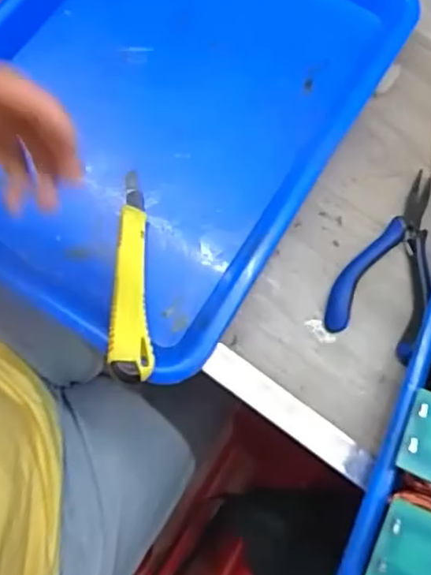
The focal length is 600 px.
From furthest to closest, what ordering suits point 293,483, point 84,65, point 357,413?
1. point 293,483
2. point 84,65
3. point 357,413

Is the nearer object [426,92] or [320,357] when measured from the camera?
[320,357]

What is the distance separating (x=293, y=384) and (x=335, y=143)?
17.1 cm

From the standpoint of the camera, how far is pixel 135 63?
424mm

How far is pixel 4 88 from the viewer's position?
0.789 feet

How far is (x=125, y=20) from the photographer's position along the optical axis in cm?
43.4

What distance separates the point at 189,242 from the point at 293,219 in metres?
0.072

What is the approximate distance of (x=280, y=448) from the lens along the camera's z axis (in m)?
0.680

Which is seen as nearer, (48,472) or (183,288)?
(183,288)

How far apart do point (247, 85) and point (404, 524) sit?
299mm

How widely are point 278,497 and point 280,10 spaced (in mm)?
489

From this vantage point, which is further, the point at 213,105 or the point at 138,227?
the point at 213,105

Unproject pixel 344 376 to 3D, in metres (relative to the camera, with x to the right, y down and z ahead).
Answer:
(0.081, 0.055, 0.383)

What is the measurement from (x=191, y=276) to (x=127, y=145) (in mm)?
106

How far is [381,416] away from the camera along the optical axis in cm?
37.6

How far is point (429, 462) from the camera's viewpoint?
327 millimetres

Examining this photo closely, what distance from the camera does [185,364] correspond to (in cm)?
35.9

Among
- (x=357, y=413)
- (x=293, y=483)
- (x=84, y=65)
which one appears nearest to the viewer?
(x=357, y=413)

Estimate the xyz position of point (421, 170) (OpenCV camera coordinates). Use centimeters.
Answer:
(14.7, -8.3, 41.1)

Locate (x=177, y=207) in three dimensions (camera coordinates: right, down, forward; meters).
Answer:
(-0.026, -0.056, 0.409)

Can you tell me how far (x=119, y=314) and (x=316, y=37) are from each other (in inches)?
10.05

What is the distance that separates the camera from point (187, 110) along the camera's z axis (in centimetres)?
42.1

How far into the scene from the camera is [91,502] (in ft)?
1.534
